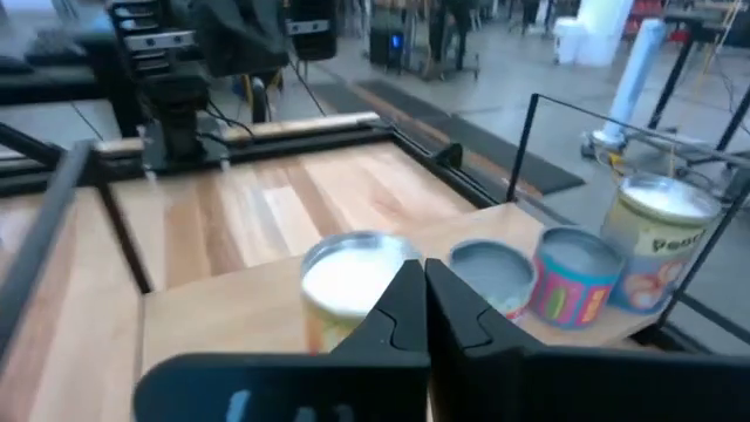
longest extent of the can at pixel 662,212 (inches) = 5
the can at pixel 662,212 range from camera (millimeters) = 277
